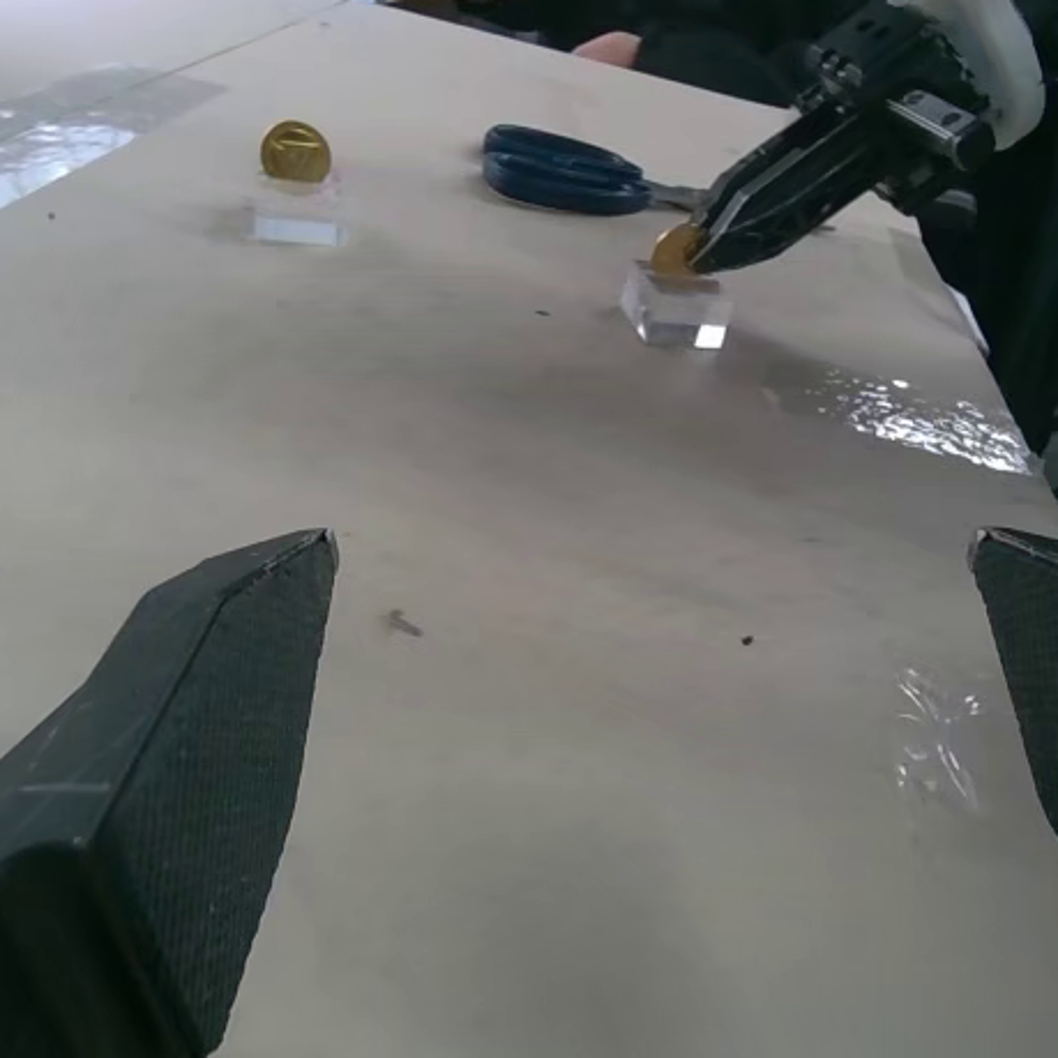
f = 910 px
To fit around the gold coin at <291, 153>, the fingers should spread 22 millimetres.
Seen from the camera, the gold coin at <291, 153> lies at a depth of 308 millimetres.
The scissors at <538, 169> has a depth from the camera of 393 millimetres.
